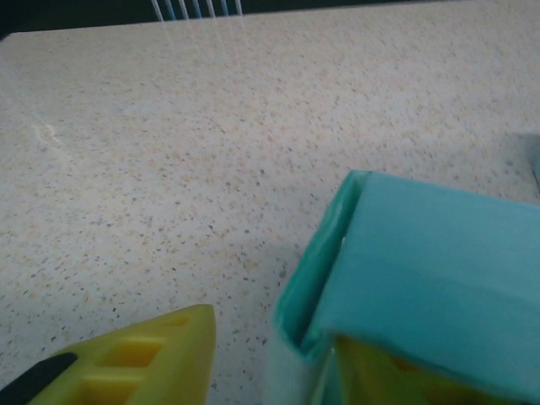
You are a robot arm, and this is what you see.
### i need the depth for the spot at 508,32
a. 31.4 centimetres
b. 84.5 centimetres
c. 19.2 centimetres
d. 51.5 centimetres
a. 31.4 centimetres

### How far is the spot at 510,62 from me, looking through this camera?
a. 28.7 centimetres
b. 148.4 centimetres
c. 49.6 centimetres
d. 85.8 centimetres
a. 28.7 centimetres

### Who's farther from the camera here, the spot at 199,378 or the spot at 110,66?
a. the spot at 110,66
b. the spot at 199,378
a. the spot at 110,66

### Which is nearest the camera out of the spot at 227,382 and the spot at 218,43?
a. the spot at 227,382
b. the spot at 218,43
a. the spot at 227,382

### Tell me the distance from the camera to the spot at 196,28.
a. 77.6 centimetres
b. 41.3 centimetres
b. 41.3 centimetres

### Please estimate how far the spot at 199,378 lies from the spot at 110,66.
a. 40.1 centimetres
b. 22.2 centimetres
a. 40.1 centimetres

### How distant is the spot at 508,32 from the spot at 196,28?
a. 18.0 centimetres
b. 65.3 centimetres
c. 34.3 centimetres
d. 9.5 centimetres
c. 34.3 centimetres

